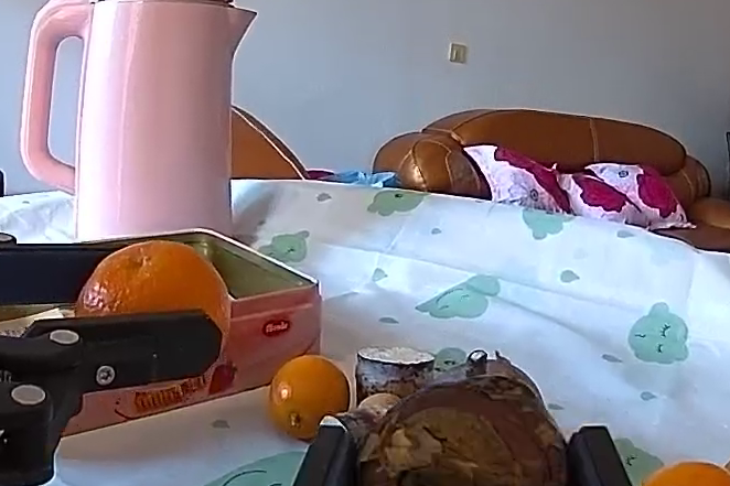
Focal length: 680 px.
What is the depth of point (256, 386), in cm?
33.0
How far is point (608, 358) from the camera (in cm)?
40.8
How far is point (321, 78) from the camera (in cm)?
275.2
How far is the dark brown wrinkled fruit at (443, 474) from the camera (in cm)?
11.0
